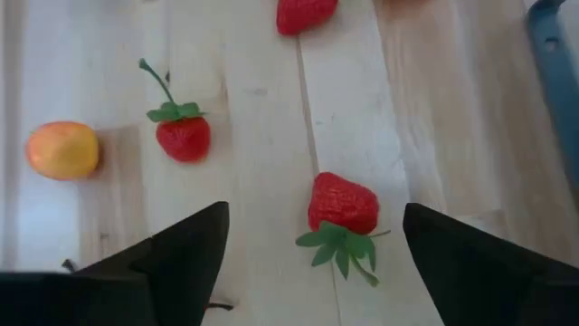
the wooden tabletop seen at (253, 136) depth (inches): 6
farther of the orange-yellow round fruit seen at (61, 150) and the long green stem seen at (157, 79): long green stem
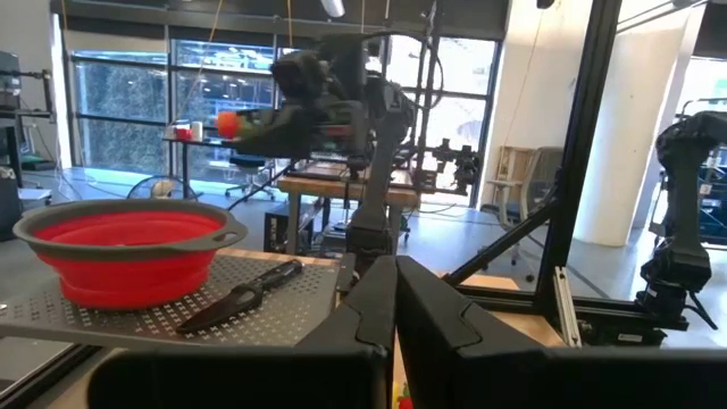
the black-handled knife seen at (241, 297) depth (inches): 15
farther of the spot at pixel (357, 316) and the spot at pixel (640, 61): spot at pixel (640, 61)
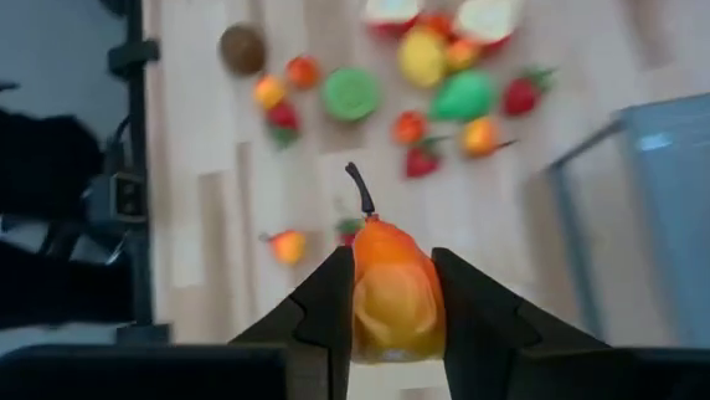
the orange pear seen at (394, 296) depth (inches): 4
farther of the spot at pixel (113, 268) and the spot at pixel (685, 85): spot at pixel (113, 268)
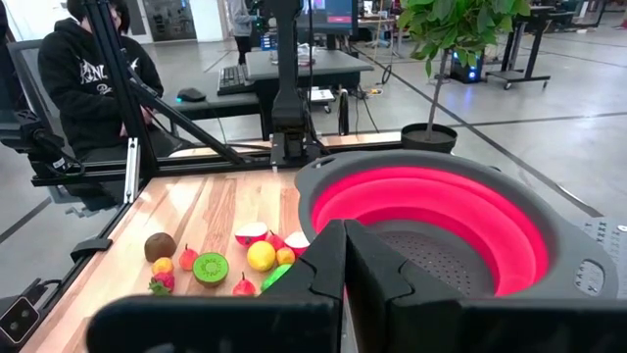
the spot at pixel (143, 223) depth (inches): 24
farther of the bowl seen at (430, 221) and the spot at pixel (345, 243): bowl seen at (430, 221)
